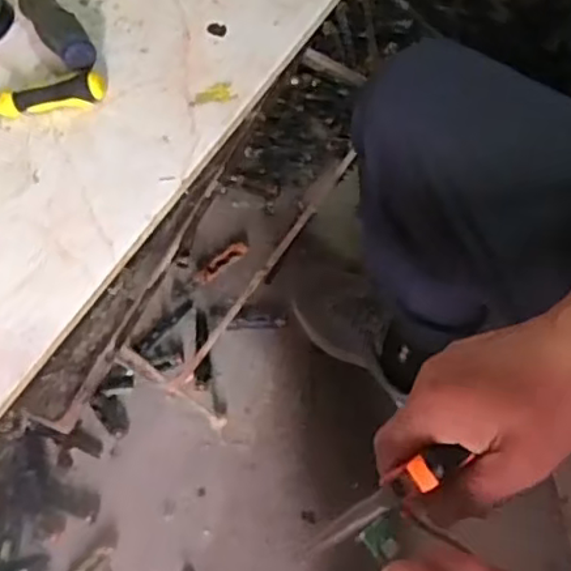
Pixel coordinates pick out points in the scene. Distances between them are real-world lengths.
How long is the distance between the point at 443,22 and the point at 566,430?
30.82 inches

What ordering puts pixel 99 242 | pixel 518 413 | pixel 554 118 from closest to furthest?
pixel 518 413, pixel 554 118, pixel 99 242

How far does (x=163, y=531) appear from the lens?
874 mm

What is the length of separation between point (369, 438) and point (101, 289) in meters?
0.455

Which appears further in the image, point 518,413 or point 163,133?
point 163,133

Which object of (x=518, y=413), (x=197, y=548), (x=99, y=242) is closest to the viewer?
(x=518, y=413)

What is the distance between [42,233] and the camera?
0.529m

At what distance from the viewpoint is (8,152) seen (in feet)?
1.850

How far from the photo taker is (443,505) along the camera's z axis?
1.129 feet

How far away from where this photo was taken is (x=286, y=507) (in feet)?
2.782

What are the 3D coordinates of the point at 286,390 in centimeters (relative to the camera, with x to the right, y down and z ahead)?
(0.4, 12.6, 90.1)

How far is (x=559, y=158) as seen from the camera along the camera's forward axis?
1.474 ft

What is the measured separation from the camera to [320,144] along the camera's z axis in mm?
1005

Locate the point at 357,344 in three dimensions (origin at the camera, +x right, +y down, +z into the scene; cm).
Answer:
(8.1, 6.5, 81.9)

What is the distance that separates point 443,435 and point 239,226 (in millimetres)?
689

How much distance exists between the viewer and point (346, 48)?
3.218ft

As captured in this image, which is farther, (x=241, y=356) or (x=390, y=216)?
(x=241, y=356)

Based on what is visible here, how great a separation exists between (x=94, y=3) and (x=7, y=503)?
0.588m

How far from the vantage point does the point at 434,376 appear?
344 millimetres

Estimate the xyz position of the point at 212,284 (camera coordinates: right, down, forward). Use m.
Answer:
(-0.093, -0.002, 0.977)

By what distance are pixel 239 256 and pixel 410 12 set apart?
403 mm

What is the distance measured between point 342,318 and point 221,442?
21.9cm

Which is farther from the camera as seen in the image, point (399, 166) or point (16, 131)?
point (16, 131)
